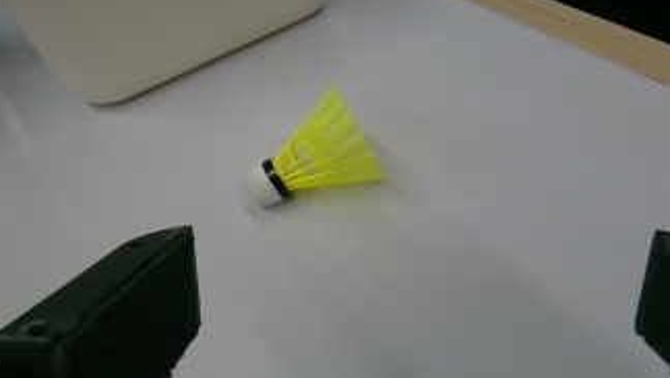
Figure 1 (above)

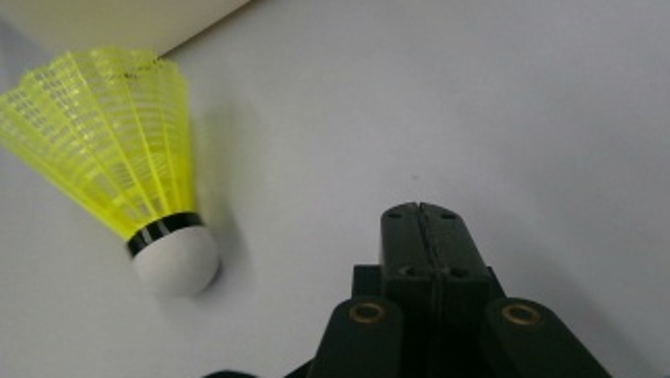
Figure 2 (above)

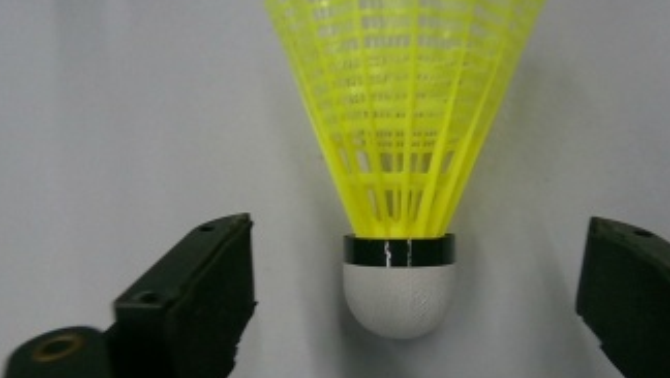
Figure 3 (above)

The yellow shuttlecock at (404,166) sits 9.5 cm from the camera.
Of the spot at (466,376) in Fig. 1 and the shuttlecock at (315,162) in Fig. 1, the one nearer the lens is the spot at (466,376) in Fig. 1.
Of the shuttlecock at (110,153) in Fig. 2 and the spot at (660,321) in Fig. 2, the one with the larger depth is the shuttlecock at (110,153) in Fig. 2.
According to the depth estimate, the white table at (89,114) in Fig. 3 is 16.2 cm from the camera.
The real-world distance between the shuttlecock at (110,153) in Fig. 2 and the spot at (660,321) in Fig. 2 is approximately 18.0 cm.
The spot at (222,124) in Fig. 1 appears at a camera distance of 34.9 cm.
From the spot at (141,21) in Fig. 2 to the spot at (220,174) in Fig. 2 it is 7.6 cm.
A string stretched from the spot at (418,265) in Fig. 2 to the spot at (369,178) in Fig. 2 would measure 9.2 cm.
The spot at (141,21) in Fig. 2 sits 20.2 cm from the camera.
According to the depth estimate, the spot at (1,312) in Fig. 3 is 14.4 cm from the camera.
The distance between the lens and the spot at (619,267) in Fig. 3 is 7.6 cm.
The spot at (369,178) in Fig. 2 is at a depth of 16.7 cm.
